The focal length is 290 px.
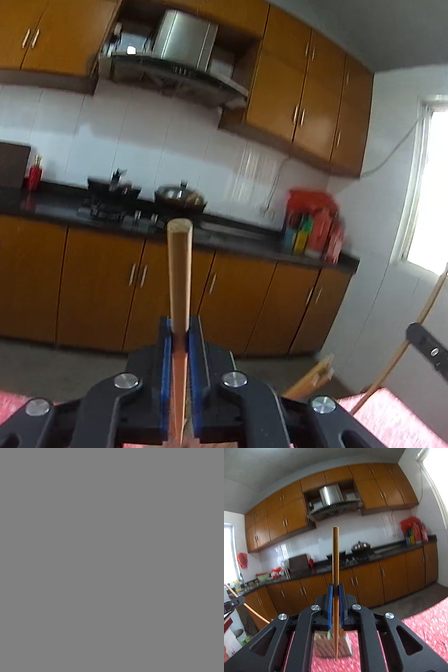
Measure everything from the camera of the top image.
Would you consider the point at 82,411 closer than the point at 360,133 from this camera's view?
Yes

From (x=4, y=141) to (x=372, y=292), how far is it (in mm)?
2669

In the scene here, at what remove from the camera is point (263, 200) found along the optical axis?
223.8cm

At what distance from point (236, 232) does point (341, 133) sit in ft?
3.650

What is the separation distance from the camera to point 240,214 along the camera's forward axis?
7.147ft

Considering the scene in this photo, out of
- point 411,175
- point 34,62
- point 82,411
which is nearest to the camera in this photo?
point 82,411

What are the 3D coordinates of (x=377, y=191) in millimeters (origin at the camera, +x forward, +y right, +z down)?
(1976, 1184, -268)

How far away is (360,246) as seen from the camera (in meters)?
2.036

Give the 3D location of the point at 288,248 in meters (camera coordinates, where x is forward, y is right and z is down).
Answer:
(2.068, 0.469, 0.168)

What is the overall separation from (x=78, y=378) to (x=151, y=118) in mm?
1625

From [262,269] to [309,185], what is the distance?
1.085m

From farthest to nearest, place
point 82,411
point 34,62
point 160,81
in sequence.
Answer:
point 160,81 > point 34,62 > point 82,411

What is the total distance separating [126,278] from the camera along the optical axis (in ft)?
4.415

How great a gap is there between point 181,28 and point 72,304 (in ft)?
5.551

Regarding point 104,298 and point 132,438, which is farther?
point 104,298

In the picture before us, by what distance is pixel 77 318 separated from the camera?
127.5cm

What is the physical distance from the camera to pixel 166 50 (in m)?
1.435

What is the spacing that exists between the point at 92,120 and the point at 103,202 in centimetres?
61.2

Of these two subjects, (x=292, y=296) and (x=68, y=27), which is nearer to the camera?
(x=68, y=27)

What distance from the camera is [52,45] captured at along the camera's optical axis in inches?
44.03

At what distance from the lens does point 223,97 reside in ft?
5.358

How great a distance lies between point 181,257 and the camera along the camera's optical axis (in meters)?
0.088

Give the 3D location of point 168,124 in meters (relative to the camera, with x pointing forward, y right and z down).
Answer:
(1.837, -0.350, -0.673)
